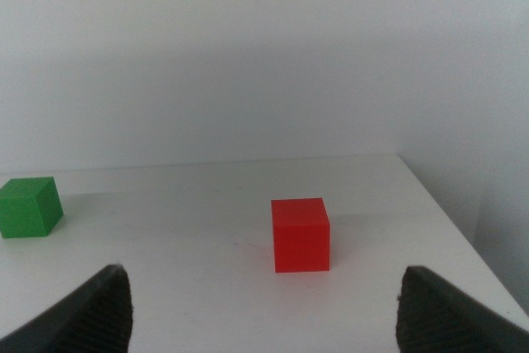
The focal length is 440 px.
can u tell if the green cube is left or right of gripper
left

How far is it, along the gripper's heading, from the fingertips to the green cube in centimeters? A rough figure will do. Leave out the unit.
34

